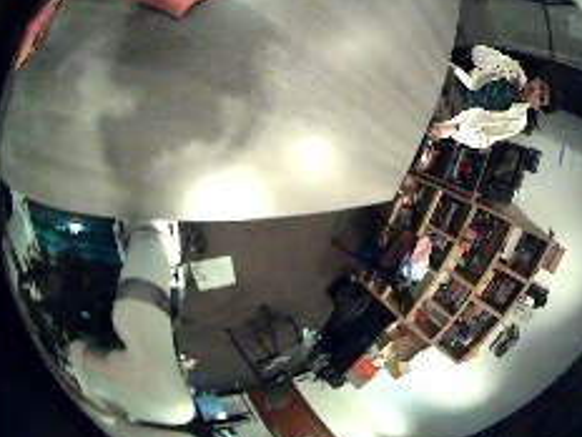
Input: Please give distance of the surface at [196, 41] from the surface at [269, 242].
[A] 1.886 m
[B] 1.310 m
[C] 2.714 m
[D] 3.907 m
Output: [B]
Input: Please give distance of the surface at [339, 18] from the surface at [216, 71].
[A] 0.401 m
[B] 0.210 m
Output: [B]
Input: Please give distance of the surface at [412, 119] from the surface at [390, 129].
[A] 0.404 m
[B] 0.094 m
[C] 0.153 m
[D] 0.248 m
Output: [B]
Input: Depth to the surface at [216, 71], please.
[A] 0.185 m
[B] 0.085 m
Output: [A]
Input: At what distance from the camera does the surface at [462, 126] appear?
[A] 0.695 m
[B] 1.485 m
[C] 3.174 m
[D] 0.325 m
Output: [A]
Input: Work out how far the surface at [412, 119] is from the camera's viewpoint.
[A] 0.353 m
[B] 0.224 m
[C] 0.142 m
[D] 0.556 m
Output: [A]
Input: Depth of the surface at [390, 129] from the viewer?
[A] 0.340 m
[B] 0.965 m
[C] 0.573 m
Output: [A]
Input: Tell me which of the surface at [269, 242] and the surface at [339, 18] is more distant from the lens.
[A] the surface at [339, 18]
[B] the surface at [269, 242]
Output: [B]
